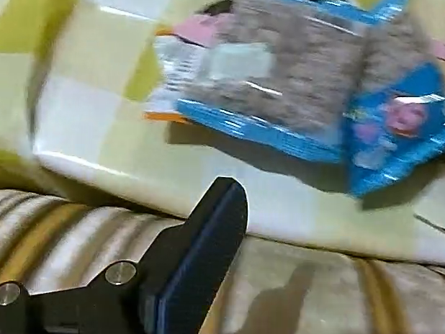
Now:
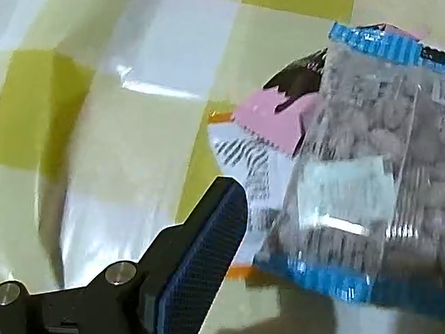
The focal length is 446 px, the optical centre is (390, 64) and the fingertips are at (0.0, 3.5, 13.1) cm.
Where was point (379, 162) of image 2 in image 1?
[263, 46]
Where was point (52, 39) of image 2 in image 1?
out of view
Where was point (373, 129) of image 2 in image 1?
[262, 28]
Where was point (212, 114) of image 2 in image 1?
[159, 30]
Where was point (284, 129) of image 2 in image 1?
[205, 33]
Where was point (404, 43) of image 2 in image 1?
out of view
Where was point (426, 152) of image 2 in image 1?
[295, 45]
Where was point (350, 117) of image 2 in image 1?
[248, 20]
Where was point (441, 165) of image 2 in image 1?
[304, 54]
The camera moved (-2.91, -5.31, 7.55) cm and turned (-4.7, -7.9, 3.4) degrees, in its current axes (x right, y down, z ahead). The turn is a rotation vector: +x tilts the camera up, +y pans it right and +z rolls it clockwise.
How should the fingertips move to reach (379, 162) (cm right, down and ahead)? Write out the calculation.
In image 1: (263, 46)
Lens distortion: small
Without the rotation = (263, 46) rotated by (4.7, 7.9, -3.4) degrees = (325, 16)
Shift in y = 16 - 162 = -146 px
Pixels from centre = 16 - 64 = -48 px
Depth = (focal length × move down - pixels from centre × move ahead) / shift = (446 × (-5.31) - (-48) × 7.55) / (-146) = (-2368.26 - (-362.4)) / (-146) = -2005.86 / (-146) = 13.7 cm
Right of the camera = (x - centre x) × depth / focal length = (379 - 390) × 13.7 / 446 = -0.3 cm
Down from the camera = (y - centre y) × depth / focal length = (162 - 64) × 13.7 / 446 = 3.0 cm
From the fingertips = (right, down, depth) - fingertips = (-0.3, 3.0, 13.7) - (0.0, 3.5, 13.1) = (-0.3, -0.5, 0.6) cm
If I closed now, would that point be between the fingertips? maybe
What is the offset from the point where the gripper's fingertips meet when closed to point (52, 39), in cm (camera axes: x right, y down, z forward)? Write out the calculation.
In image 1: out of view, so can't triangulate
Estimated depth ≈ 16.4 cm
Right of the camera ≈ -15.8 cm
Down from the camera ≈ -1.2 cm
From the fingertips = (right, down, depth) - fingertips = (-15.8, -1.2, 16.4) - (0.0, 3.5, 13.1) = (-15.8, -4.7, 3.3) cm
If I closed now, would that point be between the fingertips? no
